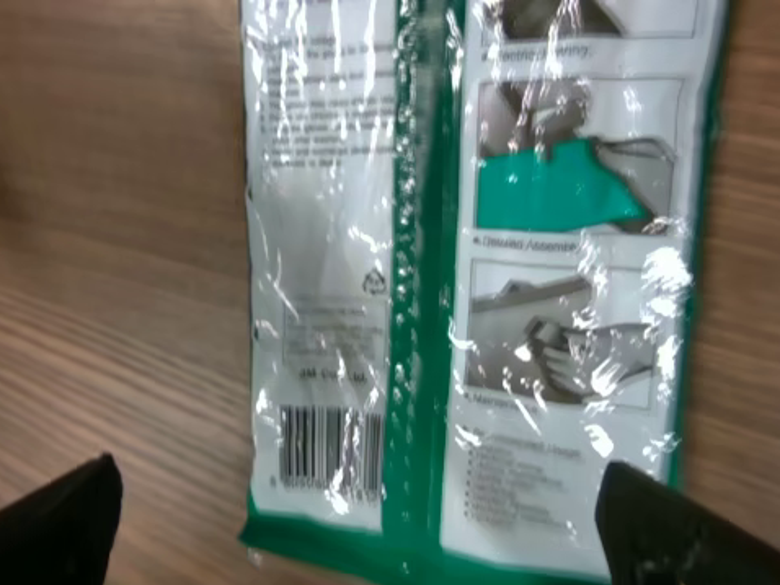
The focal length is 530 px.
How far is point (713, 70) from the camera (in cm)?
13.3
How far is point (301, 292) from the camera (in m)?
0.19
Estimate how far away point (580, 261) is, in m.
0.15
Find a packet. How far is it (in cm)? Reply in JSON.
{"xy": [482, 131], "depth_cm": 15.4}
